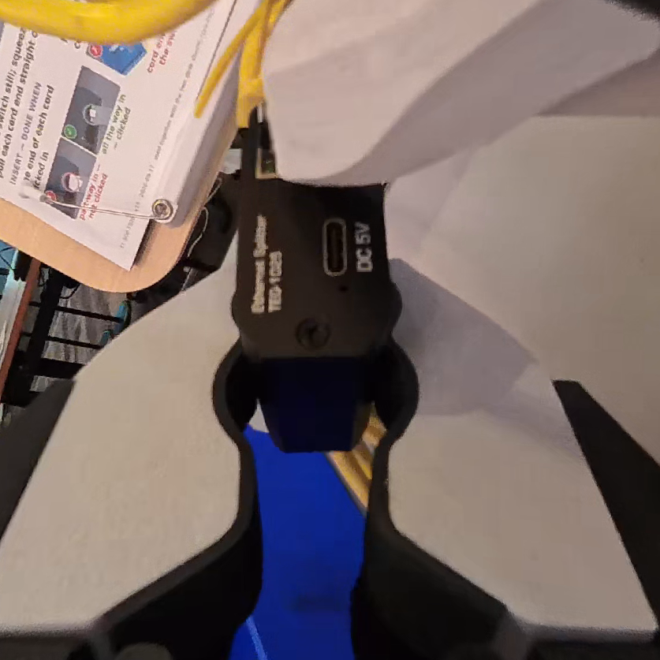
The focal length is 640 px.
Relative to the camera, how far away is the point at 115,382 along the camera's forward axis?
9.3 cm

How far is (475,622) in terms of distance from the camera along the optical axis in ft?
0.215

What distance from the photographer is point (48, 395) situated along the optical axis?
0.294 feet

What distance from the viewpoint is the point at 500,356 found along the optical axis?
10.0cm

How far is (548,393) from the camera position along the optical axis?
0.092 metres

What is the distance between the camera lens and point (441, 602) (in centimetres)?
6.8

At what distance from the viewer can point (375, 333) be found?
0.091 meters

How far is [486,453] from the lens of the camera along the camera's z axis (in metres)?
0.082

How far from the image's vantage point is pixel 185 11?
0.085m
